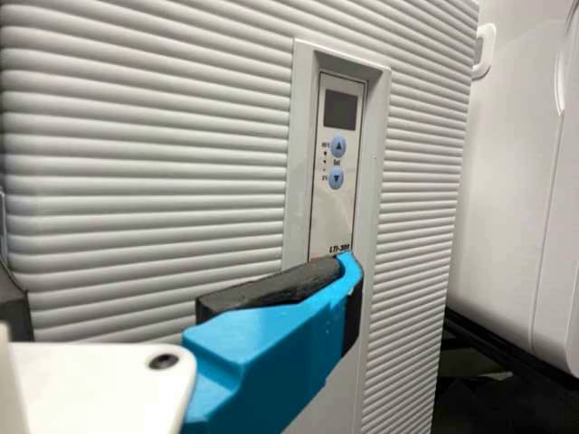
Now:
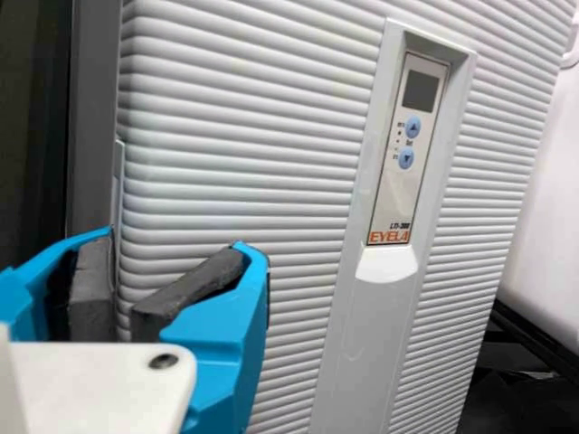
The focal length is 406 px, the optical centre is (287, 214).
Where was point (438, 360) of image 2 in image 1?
[397, 380]
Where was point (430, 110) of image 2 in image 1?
[353, 128]
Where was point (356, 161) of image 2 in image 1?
[284, 185]
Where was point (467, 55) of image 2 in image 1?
[381, 72]
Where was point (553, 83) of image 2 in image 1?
[467, 93]
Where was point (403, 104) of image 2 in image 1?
[325, 124]
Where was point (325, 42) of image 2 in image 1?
[233, 67]
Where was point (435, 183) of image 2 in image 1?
[369, 201]
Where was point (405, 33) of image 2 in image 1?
[316, 52]
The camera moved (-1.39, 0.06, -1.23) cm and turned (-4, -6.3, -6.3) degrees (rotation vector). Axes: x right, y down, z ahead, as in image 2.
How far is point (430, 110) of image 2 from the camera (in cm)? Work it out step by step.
In image 1: (353, 128)
Lens distortion: small
With the camera's turn undone = (353, 128) rotated by (4, 6.3, 6.3) degrees = (412, 106)
Disparity in x = 412 - 430 = -18 px
Pixels from centre = 412 - 287 = 125 px
Depth = (focal length × move right - pixels from centre × move ahead) / disparity = (406 × (-1.39) - 125 × (-1.23)) / (-18) = (-564.34 - (-153.75)) / (-18) = -410.59 / (-18) = 22.8 cm
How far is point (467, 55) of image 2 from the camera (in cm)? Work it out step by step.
In image 1: (381, 72)
Lens distortion: small
With the camera's turn undone = (381, 72) rotated by (4, 6.3, 6.3) degrees = (451, 48)
Disparity in x = 451 - 467 = -16 px
Pixels from centre = 451 - 287 = 164 px
Depth = (focal length × move right - pixels from centre × move ahead) / disparity = (406 × (-1.39) - 164 × (-1.23)) / (-16) = (-564.34 - (-201.72)) / (-16) = -362.62 / (-16) = 22.7 cm
